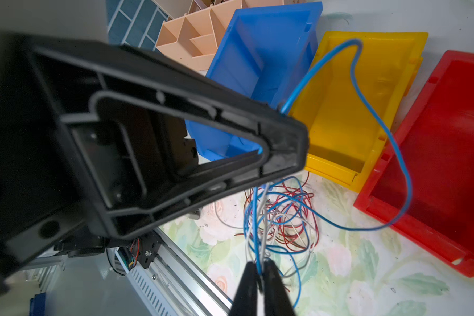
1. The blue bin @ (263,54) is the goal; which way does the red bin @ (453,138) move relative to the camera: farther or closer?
Farther.
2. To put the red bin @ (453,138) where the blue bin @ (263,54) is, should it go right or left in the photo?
Left.
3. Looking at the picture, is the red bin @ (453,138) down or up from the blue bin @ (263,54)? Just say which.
Down.
